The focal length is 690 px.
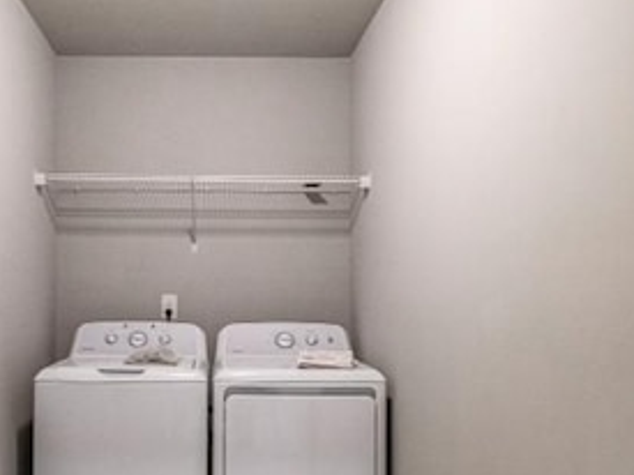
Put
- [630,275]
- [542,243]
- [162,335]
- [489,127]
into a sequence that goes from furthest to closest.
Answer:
[162,335] > [489,127] > [542,243] > [630,275]

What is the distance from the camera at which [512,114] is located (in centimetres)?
168

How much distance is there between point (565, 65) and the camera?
144cm

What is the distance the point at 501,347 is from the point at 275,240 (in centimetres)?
181

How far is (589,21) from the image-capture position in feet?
4.46

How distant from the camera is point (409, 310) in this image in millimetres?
2445

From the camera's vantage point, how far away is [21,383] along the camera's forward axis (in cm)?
254

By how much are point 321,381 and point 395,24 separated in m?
1.34

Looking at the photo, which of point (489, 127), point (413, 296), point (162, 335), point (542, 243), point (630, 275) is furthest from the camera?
point (162, 335)

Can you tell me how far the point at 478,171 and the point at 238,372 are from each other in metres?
1.20

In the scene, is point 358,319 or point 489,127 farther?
point 358,319

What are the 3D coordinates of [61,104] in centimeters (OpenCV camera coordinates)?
(-124, -63, 325)

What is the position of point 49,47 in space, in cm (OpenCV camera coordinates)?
(-124, -87, 314)

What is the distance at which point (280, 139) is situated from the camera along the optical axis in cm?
342

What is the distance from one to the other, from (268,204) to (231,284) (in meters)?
0.43

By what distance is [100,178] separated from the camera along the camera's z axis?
294 centimetres

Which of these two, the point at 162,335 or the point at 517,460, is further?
the point at 162,335

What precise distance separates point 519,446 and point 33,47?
95.2 inches

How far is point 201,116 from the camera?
11.0 feet

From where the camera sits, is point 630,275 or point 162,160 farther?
point 162,160

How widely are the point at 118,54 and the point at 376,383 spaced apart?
1.97 metres

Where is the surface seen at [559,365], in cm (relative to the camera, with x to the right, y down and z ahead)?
(46, 26, 142)

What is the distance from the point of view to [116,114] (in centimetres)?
328
